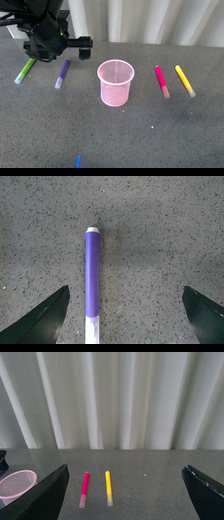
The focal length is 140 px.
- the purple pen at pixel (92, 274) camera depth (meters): 0.151
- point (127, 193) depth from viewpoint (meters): 0.169
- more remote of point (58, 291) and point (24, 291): point (24, 291)
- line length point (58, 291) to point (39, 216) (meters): 0.117
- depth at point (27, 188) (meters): 0.167
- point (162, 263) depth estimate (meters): 0.165
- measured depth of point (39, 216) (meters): 0.166
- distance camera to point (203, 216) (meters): 0.168
